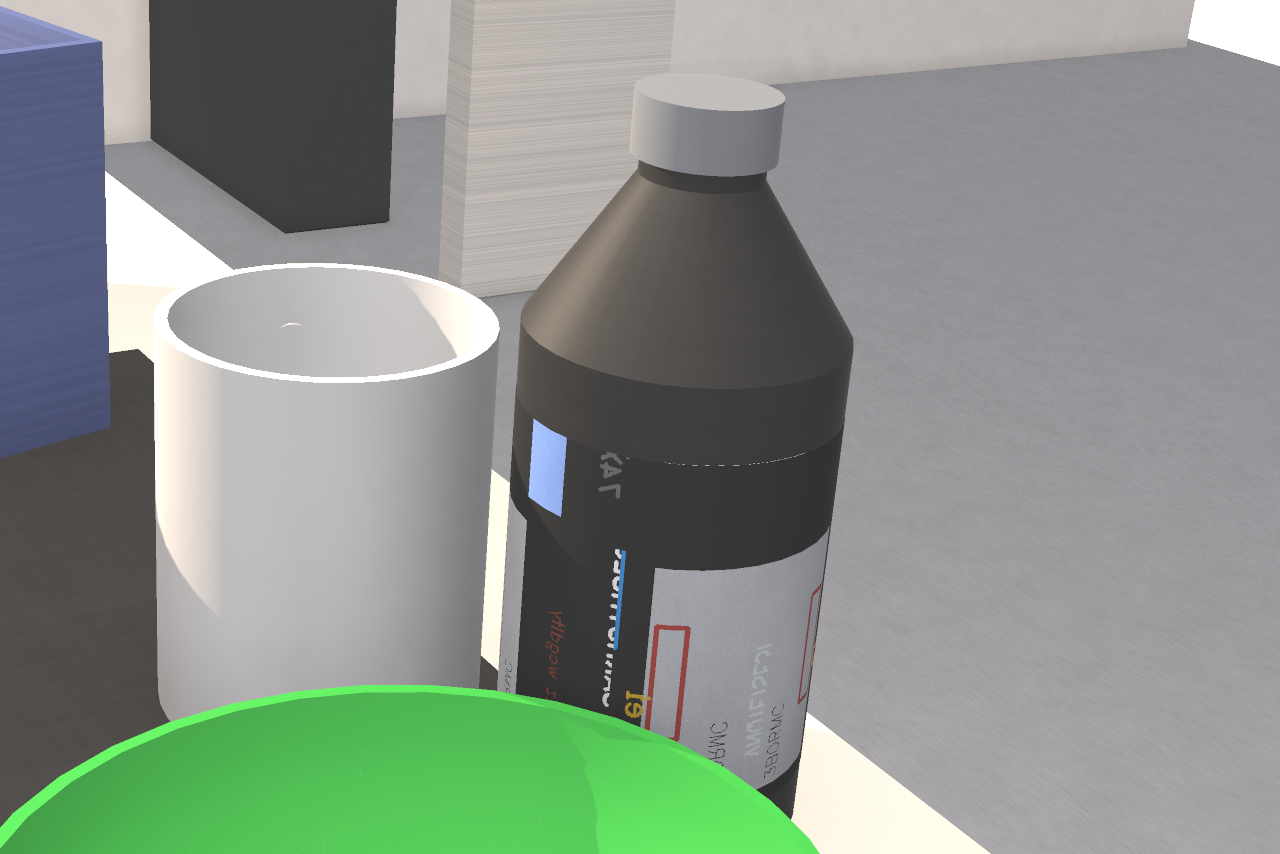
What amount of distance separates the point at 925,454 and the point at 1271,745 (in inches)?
30.40

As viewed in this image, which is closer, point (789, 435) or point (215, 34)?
point (789, 435)

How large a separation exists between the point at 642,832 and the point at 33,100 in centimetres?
29.2

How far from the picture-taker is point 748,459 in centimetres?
40.0

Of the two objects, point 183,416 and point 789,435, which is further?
point 183,416

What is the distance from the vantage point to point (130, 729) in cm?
47.3

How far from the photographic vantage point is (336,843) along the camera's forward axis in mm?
412

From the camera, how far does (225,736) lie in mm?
408

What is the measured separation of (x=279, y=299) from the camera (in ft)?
1.617

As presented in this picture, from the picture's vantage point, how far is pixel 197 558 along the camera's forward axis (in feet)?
1.479

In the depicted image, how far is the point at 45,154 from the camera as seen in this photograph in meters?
0.580

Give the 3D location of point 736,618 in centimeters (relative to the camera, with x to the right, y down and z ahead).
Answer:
(2.0, 3.9, 41.4)

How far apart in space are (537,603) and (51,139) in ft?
0.803

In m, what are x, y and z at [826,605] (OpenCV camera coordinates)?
(0.219, 0.209, 2.390)

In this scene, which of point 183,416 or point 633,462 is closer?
point 633,462

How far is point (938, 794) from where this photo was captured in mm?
2034

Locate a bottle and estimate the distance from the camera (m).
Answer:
(680, 446), 0.396 m
